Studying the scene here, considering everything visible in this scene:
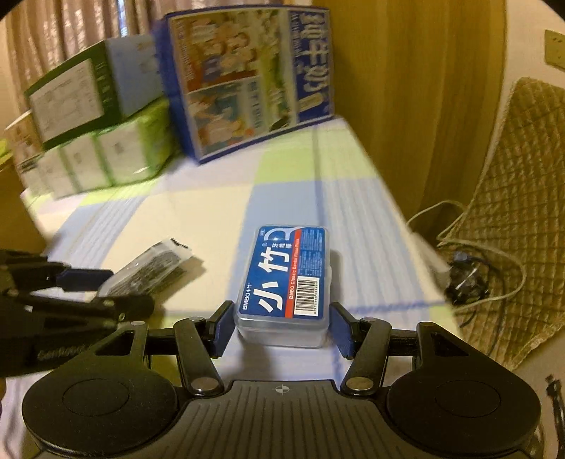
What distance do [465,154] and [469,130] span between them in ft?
0.234

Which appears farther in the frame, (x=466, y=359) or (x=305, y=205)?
(x=305, y=205)

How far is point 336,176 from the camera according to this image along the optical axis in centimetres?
30.5

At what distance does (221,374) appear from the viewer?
0.149 m

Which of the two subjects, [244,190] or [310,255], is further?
[244,190]

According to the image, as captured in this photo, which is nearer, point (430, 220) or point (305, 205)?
point (305, 205)

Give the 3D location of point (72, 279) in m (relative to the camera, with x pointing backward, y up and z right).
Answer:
(-0.152, -0.026, -0.158)

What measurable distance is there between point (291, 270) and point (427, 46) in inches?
23.01

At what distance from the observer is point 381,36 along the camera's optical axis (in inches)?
14.89

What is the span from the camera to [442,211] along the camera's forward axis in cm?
67.0

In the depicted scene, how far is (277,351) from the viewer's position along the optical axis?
0.516 ft

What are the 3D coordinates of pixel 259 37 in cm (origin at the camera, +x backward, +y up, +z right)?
(-29.4, 29.8, -3.2)

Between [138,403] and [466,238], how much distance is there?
0.758 meters

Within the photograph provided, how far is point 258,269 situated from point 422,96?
0.575 m

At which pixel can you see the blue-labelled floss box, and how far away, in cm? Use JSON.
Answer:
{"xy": [285, 282], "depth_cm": 14.1}

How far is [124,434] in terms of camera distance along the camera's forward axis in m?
0.035

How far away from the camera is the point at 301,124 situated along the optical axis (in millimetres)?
430

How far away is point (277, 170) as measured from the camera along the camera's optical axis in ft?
1.072
